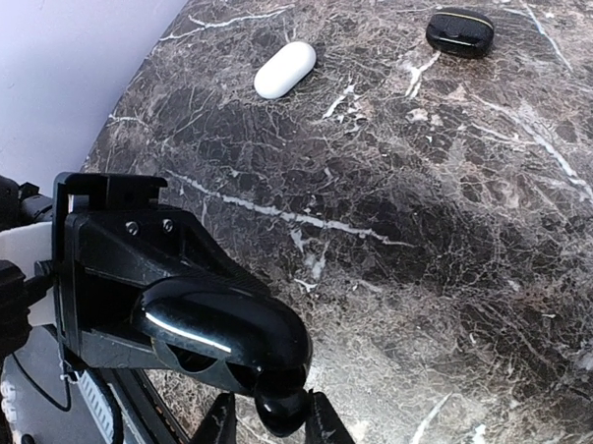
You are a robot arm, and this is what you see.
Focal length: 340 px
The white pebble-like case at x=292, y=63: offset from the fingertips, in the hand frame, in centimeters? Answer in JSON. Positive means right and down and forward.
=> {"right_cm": 2.0, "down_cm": -10.9, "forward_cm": 25.4}
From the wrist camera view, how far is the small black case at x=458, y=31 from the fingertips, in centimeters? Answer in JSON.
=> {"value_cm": 26.5}
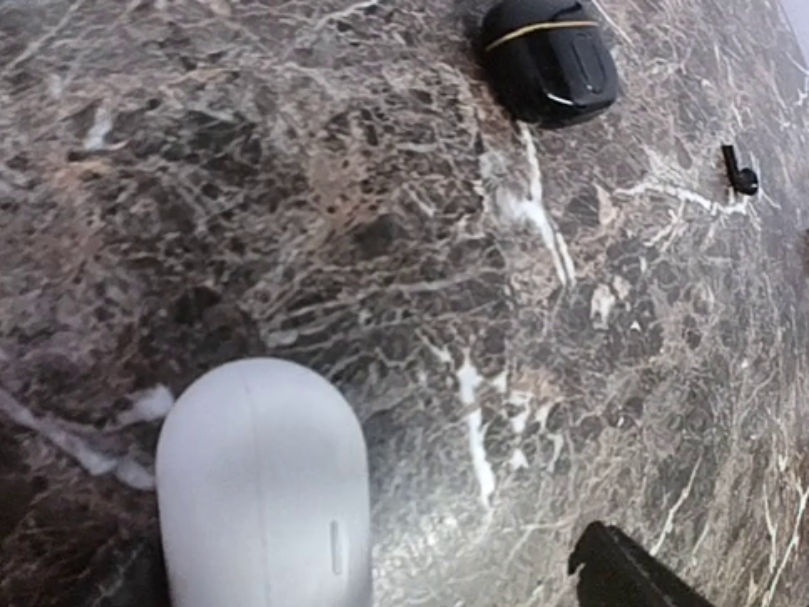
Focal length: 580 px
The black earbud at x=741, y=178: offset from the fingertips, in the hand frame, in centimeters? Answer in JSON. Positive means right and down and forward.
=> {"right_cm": 20.6, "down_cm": -2.2, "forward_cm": 20.3}
